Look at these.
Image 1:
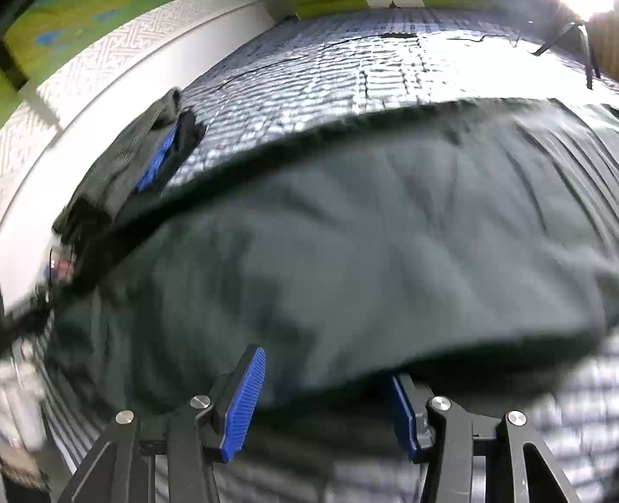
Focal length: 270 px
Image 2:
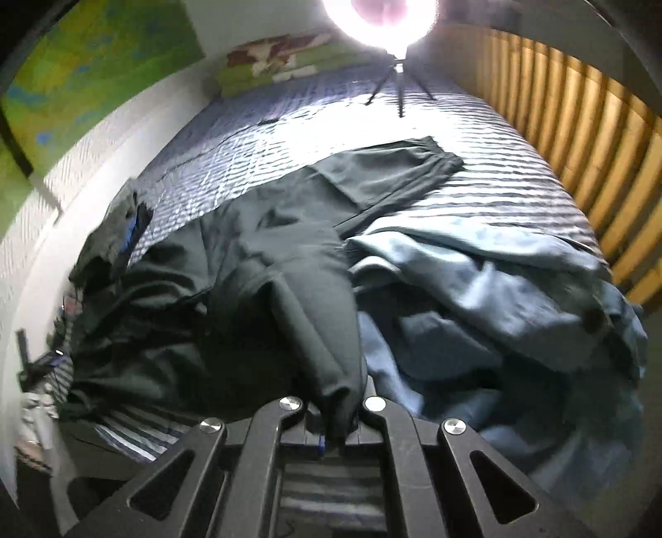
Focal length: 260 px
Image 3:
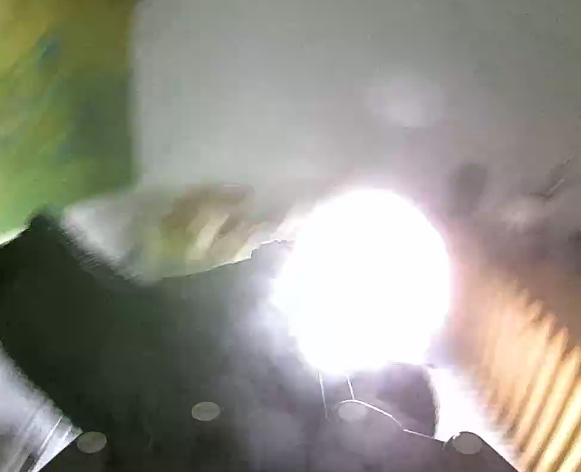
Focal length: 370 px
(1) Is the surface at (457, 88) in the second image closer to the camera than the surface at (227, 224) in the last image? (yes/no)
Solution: Yes.
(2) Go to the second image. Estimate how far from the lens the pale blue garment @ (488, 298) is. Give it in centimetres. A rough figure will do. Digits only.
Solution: 17
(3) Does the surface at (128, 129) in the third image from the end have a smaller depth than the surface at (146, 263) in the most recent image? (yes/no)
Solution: Yes.
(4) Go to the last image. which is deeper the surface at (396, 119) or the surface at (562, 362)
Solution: surface at (396, 119)
